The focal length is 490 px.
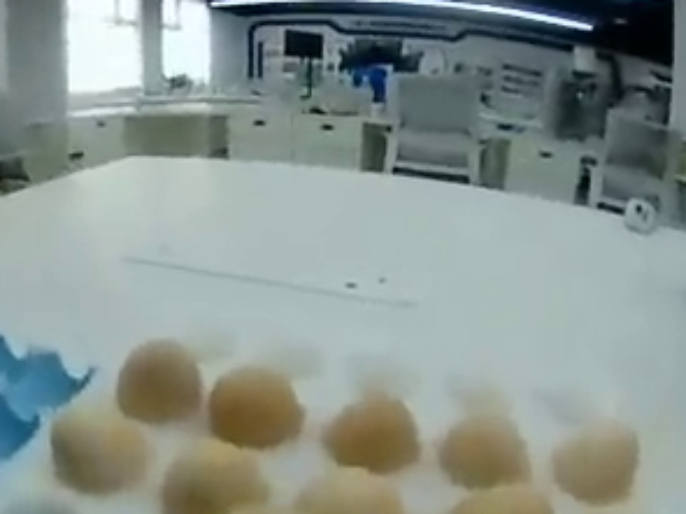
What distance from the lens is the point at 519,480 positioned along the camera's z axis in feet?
0.578

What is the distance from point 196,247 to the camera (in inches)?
19.99

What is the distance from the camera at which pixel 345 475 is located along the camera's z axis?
0.162 m

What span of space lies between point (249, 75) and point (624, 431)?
651.2cm

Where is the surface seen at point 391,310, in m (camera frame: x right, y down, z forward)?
(0.041, 0.043, 0.400)

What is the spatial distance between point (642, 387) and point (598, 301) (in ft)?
0.526

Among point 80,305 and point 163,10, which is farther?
point 163,10

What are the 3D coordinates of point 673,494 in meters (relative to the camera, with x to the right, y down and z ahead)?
(0.193, 0.124, 0.205)

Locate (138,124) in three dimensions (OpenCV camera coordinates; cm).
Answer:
(-134.1, -92.0, 299.9)

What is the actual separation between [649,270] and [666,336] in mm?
213

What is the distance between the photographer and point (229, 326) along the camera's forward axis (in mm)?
351

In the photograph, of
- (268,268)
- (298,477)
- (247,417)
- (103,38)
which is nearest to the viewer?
(298,477)

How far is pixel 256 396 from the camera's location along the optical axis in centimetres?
20.2

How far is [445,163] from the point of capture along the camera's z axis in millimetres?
2444

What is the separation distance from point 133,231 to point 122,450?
43.8 cm

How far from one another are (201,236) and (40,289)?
0.203 meters

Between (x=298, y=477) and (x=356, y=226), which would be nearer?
(x=298, y=477)

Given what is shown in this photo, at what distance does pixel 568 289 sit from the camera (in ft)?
1.570

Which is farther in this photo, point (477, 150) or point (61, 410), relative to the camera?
point (477, 150)

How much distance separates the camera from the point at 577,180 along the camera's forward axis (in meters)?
2.337

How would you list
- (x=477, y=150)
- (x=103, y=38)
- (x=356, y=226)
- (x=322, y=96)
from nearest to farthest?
(x=356, y=226) → (x=477, y=150) → (x=322, y=96) → (x=103, y=38)

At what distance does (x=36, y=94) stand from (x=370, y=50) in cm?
352.6

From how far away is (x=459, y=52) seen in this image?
585.6cm
